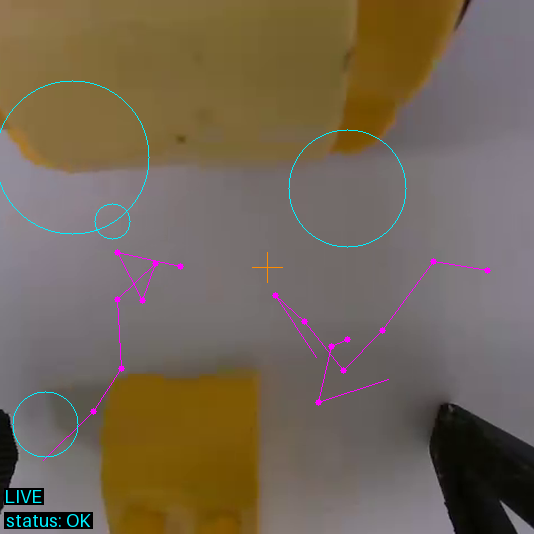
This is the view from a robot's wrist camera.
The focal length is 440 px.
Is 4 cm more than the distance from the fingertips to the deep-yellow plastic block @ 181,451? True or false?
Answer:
true
